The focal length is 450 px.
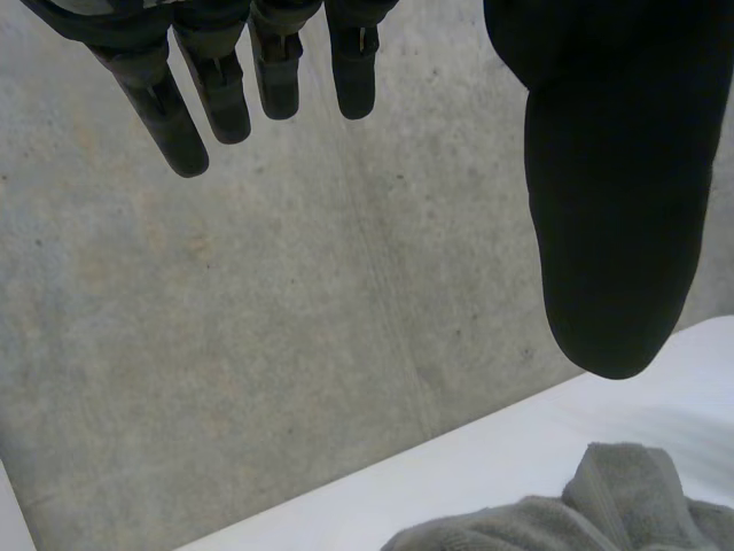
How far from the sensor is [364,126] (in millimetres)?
704

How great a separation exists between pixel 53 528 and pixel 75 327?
27.5cm

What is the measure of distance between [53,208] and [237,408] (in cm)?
37.4

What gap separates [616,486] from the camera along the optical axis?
1.350ft

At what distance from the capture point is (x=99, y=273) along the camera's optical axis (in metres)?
0.615

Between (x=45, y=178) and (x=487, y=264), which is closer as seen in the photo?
(x=45, y=178)

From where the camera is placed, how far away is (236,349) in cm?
66.3

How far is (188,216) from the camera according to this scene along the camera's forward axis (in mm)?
643

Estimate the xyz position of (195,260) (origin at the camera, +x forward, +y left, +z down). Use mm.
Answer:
(646, 248, -28)

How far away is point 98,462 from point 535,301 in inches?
28.38

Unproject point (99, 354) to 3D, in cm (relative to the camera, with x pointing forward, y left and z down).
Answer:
(61.8, 37.2, 10.3)

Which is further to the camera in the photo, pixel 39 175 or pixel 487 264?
pixel 487 264

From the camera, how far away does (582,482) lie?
0.434 metres

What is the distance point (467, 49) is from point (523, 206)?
27.8 centimetres

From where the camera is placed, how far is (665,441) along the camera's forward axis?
0.591 metres

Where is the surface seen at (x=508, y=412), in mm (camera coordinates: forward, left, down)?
(756, -236, 224)

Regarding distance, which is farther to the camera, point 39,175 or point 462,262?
point 462,262

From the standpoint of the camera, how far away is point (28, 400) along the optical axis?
0.598 metres

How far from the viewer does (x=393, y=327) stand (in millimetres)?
723

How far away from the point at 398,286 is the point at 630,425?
391 mm

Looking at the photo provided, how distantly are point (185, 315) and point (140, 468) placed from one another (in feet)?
0.742
